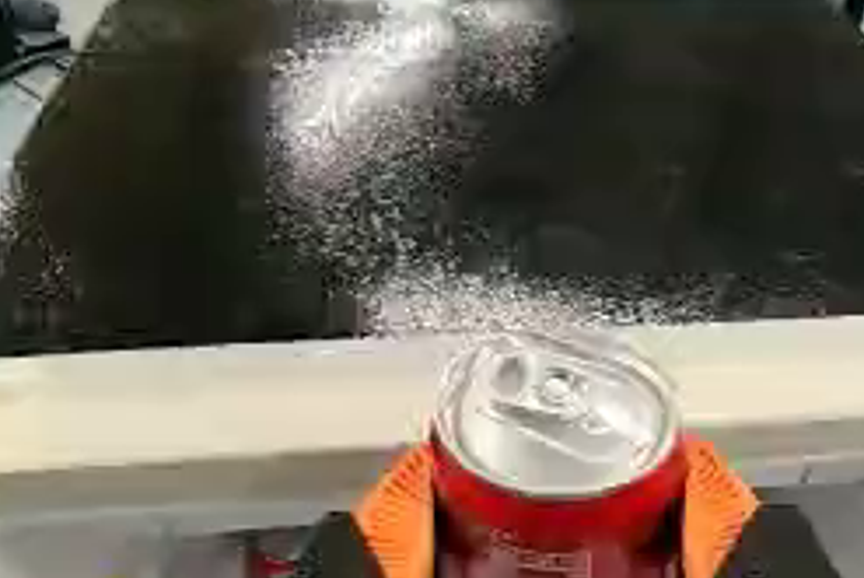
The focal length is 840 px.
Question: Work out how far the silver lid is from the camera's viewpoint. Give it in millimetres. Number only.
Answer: 176

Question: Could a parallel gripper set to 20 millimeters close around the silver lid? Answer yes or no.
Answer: no

